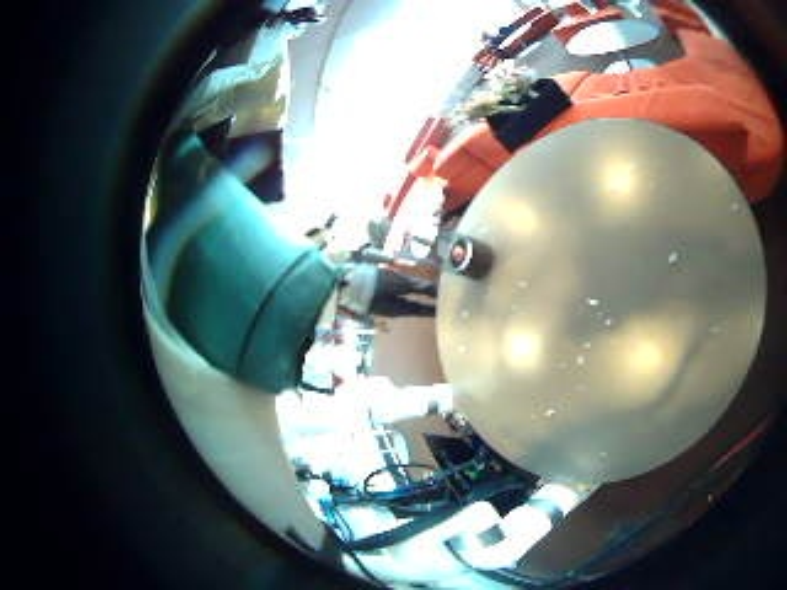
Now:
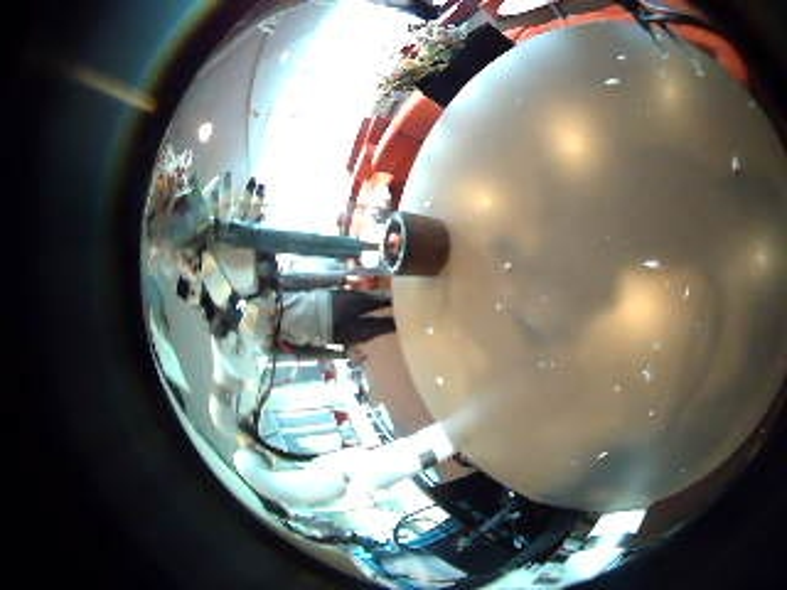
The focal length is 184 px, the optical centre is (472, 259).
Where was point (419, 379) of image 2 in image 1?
[444, 350]
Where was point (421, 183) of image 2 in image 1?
[481, 214]
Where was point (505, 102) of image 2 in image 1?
[550, 179]
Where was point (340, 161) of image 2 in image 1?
[399, 151]
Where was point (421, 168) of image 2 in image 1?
[483, 202]
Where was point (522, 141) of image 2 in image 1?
[551, 215]
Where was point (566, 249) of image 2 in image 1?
[556, 285]
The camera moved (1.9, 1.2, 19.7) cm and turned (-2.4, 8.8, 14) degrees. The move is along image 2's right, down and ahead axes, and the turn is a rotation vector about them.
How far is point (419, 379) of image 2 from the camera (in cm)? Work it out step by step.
Match in image 1: (444, 350)
Lens distortion: too large to triangulate
Depth ≈ 39.1 cm
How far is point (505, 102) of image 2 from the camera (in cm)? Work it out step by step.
Match in image 1: (550, 179)
Lens distortion: too large to triangulate
Depth ≈ 26.1 cm
